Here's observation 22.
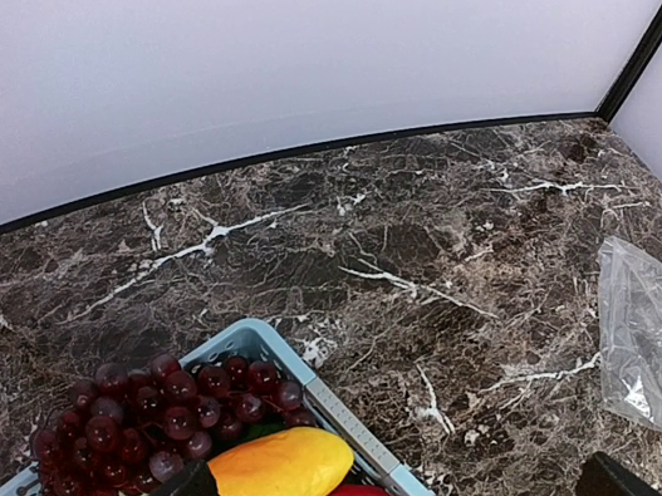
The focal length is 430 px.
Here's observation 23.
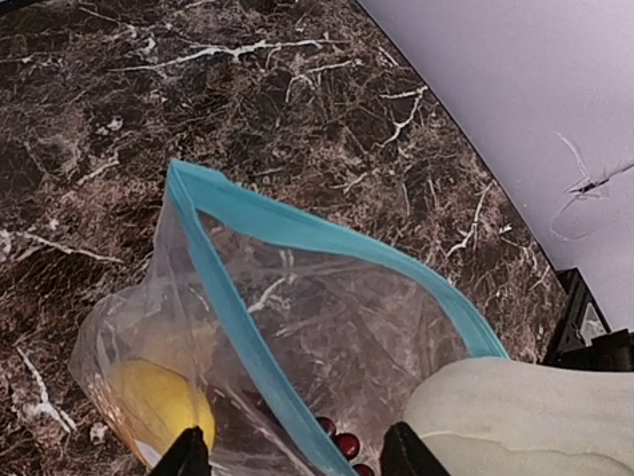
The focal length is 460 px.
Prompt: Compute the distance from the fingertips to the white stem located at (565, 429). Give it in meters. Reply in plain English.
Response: Straight-line range from the fingertips to the white stem located at (565, 429): 0.066 m.

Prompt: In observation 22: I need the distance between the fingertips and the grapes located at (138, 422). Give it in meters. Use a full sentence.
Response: Measured from the fingertips, the grapes located at (138, 422) are 0.186 m away.

